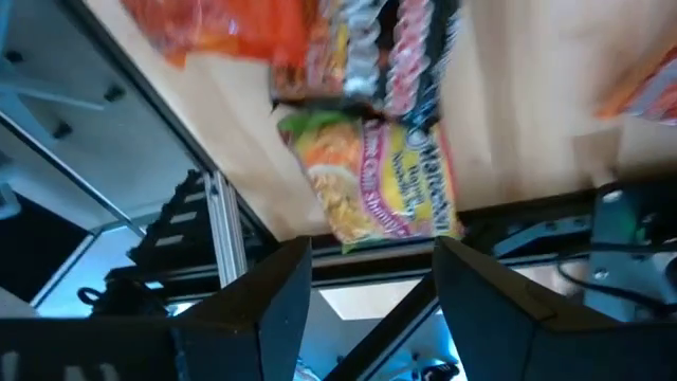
Point (x=620, y=57): more than 100 mm from the lens or not? Answer yes or no. yes
Compute the depth of point (x=661, y=163) in camera coordinates. Measure in millimeters. 253
What's the camera's distance to point (x=372, y=75) in millimeters? 185
I'd like to know the distance between point (x=372, y=75) and point (x=311, y=169). Measure in millimeters. 91
Quick one: depth of point (x=590, y=209) in millimeters? 268
Which object has the greater depth, point (x=542, y=243) or point (x=325, y=166)? point (x=542, y=243)
Find the distance between point (x=311, y=169) and the camera. Measure in millimeters. 253
So how far is point (x=542, y=243) from point (x=590, y=209) in millimeters? 49
